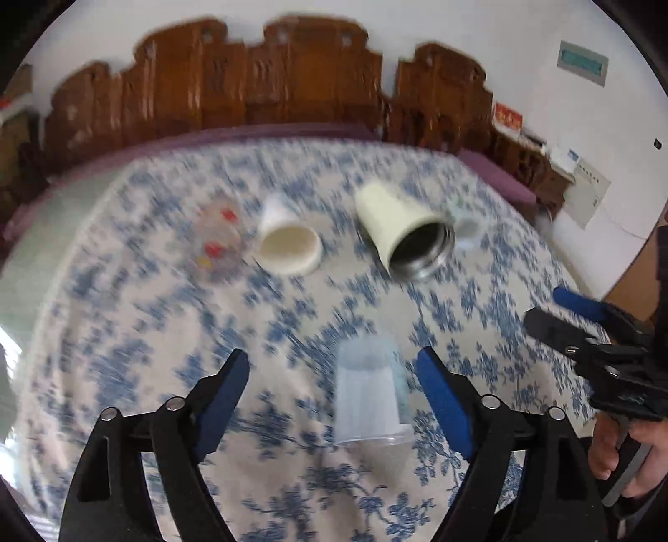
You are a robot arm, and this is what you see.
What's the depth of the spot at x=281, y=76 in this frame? 91.9cm
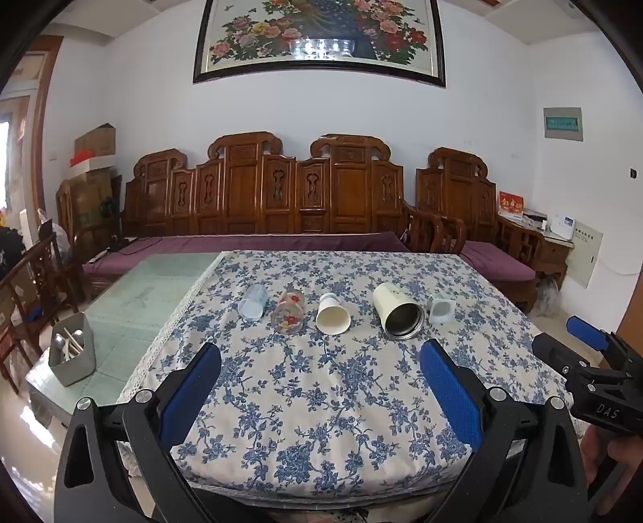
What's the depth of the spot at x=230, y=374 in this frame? 39.6cm
